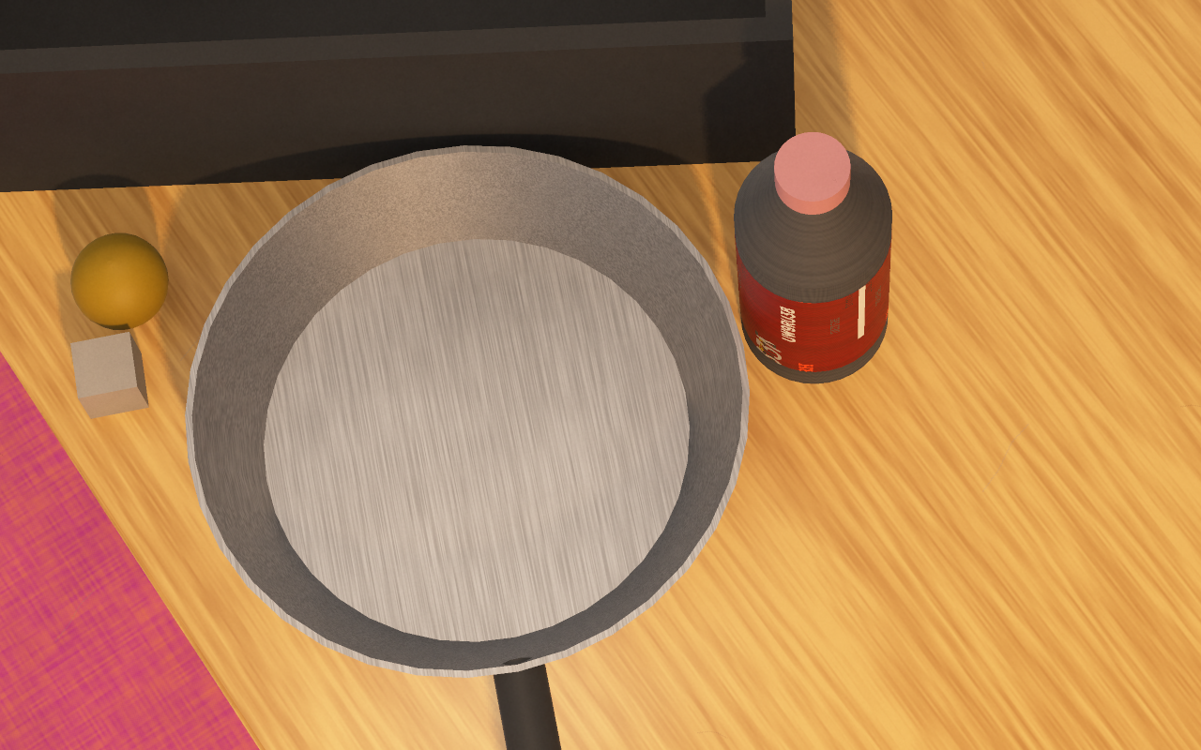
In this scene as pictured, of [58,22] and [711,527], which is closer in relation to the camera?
[711,527]

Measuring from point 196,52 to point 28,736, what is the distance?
3.148 feet

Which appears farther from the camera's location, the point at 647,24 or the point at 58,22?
the point at 58,22

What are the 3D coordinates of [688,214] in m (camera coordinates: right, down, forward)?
(0.039, -0.072, 1.445)

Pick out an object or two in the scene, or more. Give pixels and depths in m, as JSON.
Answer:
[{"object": "pan", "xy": [468, 416], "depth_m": 1.413}, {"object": "bottle", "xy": [813, 260], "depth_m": 1.300}]

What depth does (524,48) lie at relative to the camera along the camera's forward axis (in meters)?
1.345

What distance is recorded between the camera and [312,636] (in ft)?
4.396

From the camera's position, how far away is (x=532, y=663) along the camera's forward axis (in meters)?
1.330

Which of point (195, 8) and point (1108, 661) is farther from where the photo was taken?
point (195, 8)

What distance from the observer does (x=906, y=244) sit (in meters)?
1.432

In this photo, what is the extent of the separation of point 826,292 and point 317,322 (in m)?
0.248

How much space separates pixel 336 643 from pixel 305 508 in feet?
0.283

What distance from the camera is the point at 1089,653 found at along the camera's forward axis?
4.467ft

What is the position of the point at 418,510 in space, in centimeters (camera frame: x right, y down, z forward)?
(-7.8, 5.9, 140.0)

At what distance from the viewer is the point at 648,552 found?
1.385m

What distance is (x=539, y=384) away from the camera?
1416 millimetres

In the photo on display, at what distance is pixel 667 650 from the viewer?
4.509 ft

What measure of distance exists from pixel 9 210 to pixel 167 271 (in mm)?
90
